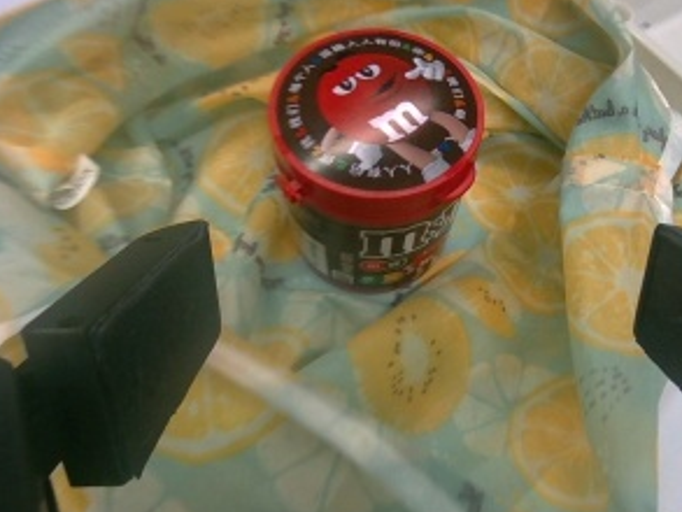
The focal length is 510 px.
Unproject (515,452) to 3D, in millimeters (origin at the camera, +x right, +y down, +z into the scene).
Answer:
(54, 60, 149)

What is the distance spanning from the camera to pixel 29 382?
67 millimetres

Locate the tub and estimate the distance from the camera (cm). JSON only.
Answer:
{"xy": [378, 152], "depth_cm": 14.0}

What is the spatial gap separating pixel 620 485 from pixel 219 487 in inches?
3.80

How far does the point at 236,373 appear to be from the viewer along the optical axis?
4.97 inches

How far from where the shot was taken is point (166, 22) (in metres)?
0.20

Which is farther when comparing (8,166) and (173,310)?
(8,166)

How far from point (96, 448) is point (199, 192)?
0.499 feet

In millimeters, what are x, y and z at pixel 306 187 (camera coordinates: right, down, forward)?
(-9, -19, 142)

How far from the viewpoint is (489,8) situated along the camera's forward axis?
8.35 inches

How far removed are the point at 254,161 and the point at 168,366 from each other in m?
0.15

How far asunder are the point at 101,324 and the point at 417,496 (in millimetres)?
78

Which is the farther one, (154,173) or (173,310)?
(154,173)

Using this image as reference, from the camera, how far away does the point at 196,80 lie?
0.22m

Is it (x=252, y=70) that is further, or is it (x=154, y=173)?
(x=252, y=70)

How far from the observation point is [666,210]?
15.9cm

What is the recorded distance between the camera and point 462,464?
0.15 metres

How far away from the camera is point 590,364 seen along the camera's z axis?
0.441 feet
